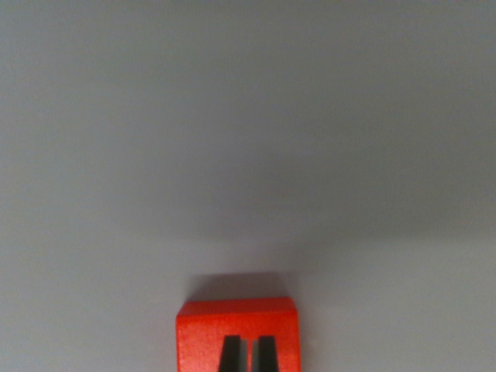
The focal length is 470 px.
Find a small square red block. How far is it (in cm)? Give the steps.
Position in the image: (204, 322)
Endpoints: (176, 334), (297, 334)
Apparent size = 297 - 176 = 121 px
Physical size: about 4.3 cm
Distance from the camera = focal length * physical size / apparent size = 470 * 4.3 / 121 = 16.7 cm
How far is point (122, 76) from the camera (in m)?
0.18
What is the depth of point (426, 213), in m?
0.19
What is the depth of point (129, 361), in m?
0.19
